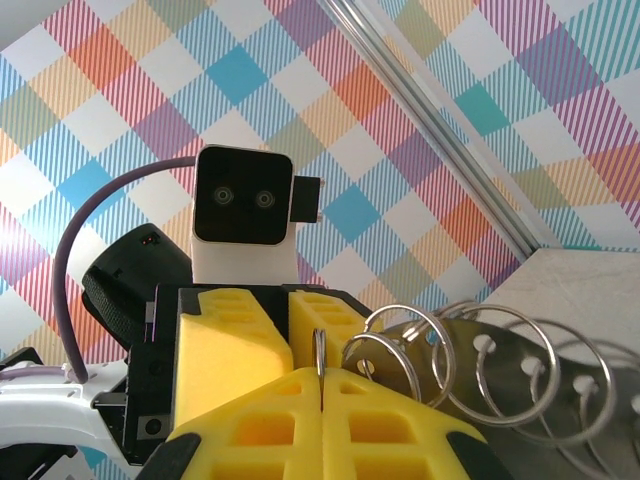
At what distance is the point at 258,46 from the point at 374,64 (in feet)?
0.762

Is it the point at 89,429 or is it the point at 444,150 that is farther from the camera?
the point at 444,150

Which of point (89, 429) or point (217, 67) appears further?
point (217, 67)

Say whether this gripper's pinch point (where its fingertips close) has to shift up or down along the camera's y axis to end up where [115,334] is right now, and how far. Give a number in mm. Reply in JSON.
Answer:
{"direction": "down", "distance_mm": 24}

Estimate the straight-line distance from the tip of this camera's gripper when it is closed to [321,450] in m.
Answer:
0.034

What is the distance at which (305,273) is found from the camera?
77.5 cm

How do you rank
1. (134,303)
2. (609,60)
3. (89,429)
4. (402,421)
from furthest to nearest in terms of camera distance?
(609,60) > (89,429) > (134,303) > (402,421)

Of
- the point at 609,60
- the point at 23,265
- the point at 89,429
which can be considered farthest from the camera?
the point at 23,265

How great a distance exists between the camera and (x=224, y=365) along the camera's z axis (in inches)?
3.86

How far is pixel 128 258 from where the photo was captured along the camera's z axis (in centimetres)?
23.3

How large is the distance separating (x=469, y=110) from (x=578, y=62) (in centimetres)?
23.2

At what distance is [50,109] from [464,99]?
0.748 meters

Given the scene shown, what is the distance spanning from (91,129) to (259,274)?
69.8cm

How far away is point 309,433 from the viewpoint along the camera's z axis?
64 millimetres

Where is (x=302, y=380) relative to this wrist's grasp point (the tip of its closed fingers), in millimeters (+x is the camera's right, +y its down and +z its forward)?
(-4, -6, -10)

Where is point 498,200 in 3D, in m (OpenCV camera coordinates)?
(0.378, -0.084, 0.807)

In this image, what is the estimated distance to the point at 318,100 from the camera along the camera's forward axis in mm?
778

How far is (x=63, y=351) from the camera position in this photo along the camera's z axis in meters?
0.717

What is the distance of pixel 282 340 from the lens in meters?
0.101

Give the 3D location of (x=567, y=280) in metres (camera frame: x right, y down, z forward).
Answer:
(0.413, 0.064, 0.638)

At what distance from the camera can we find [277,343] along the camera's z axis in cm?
9.8

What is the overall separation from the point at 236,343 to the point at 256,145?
0.703 m

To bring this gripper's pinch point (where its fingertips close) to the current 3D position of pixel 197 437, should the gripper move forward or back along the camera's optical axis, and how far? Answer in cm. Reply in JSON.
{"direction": "back", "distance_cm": 3.0}

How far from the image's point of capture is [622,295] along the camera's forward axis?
53.0cm

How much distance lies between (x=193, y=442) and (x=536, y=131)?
68.8 cm

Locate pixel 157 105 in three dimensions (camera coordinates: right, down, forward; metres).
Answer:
(-0.297, -0.256, 0.736)

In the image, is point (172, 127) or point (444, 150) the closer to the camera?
point (172, 127)
